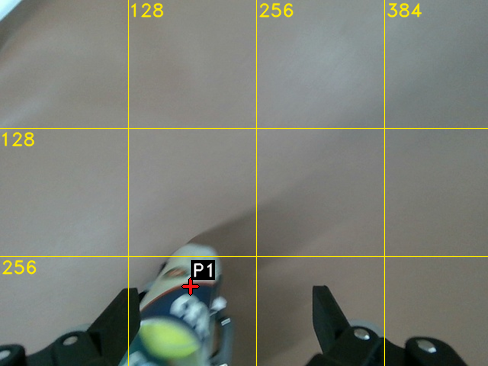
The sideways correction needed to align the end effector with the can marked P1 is 0.042 metres to the left.
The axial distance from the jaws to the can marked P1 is 0.119 metres.
